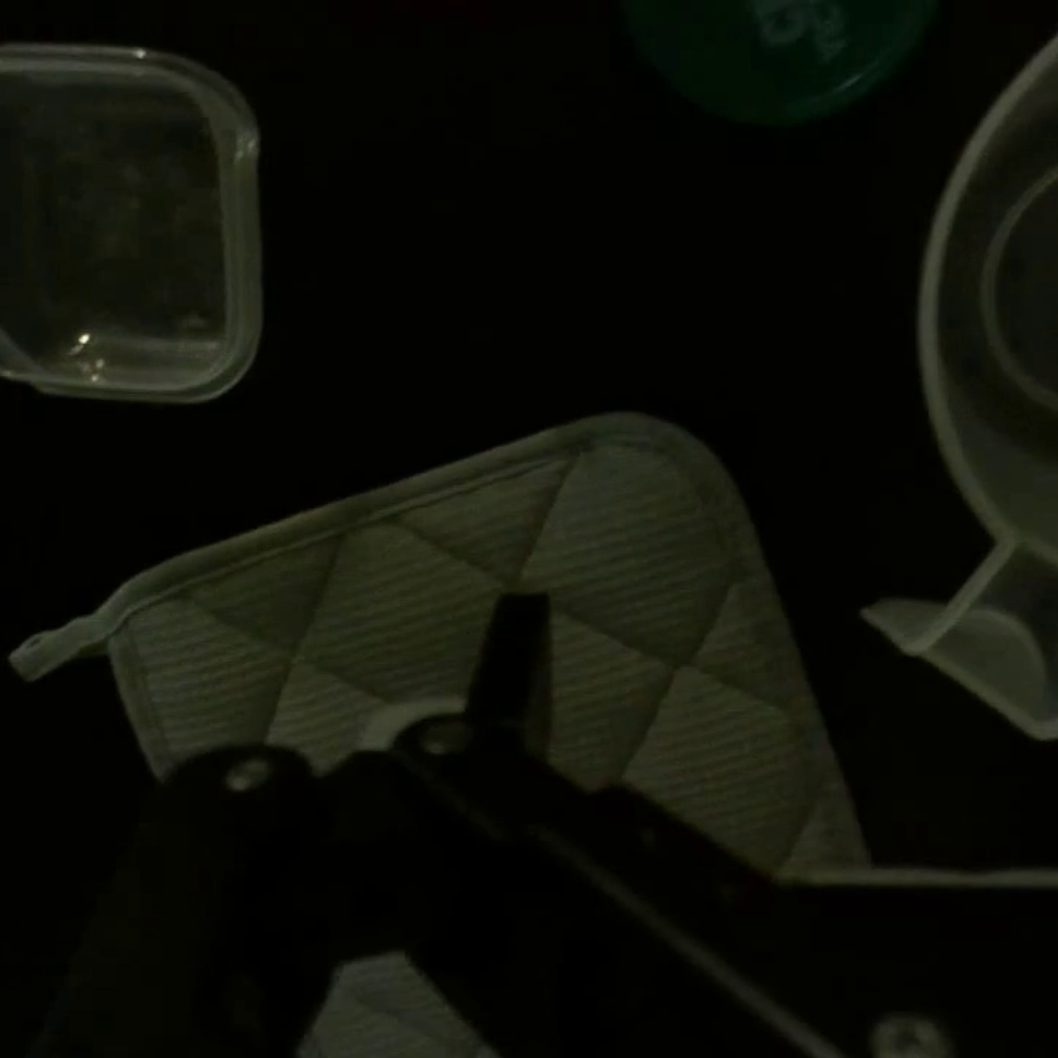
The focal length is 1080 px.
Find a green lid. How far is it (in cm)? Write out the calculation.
Location: (773, 60)
Opposite edges: (648, 62), (900, 62)
Apparent size = 900 - 648 = 252 px
True size: about 6.6 cm
Depth = focal length * true size / apparent size = 1080 * 6.6 / 252 = 28.3 cm
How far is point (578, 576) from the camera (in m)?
0.318
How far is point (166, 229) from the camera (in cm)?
31.1
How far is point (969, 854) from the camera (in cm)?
33.5
